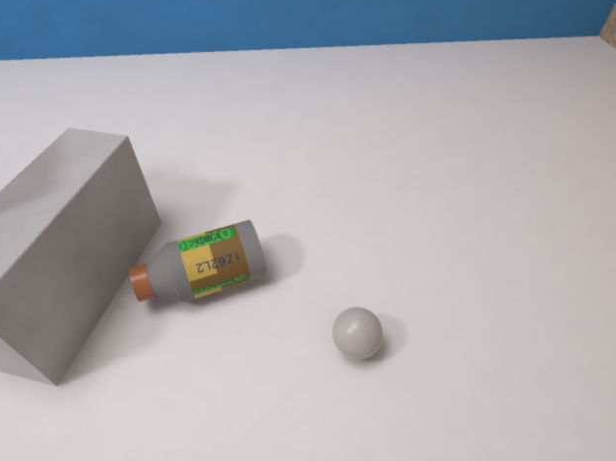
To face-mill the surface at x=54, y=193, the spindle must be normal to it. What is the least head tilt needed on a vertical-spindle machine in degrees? 0
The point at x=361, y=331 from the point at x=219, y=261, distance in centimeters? 13
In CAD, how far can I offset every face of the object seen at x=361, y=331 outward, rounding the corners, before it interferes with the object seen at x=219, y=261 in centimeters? 7
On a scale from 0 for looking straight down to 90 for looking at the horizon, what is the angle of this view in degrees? 42
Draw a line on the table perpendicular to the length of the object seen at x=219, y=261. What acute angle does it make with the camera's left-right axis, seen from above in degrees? 68
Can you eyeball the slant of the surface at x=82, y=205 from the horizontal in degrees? 90
